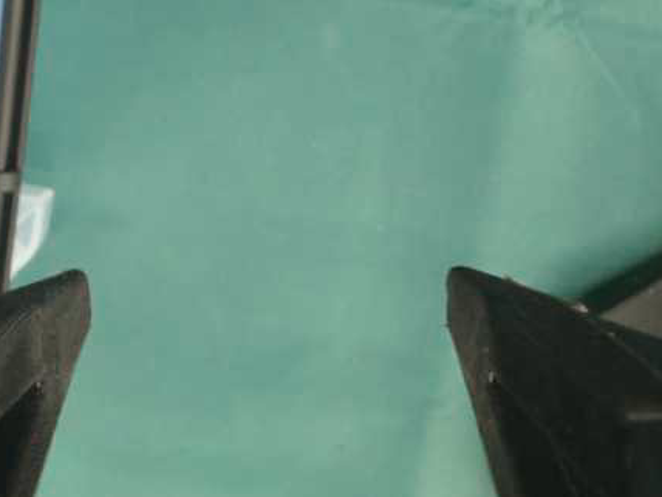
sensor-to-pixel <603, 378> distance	10.5 cm.
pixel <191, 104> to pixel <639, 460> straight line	28.9 cm.
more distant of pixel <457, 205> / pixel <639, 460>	Pixel <457, 205>.
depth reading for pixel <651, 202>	37.4 cm.
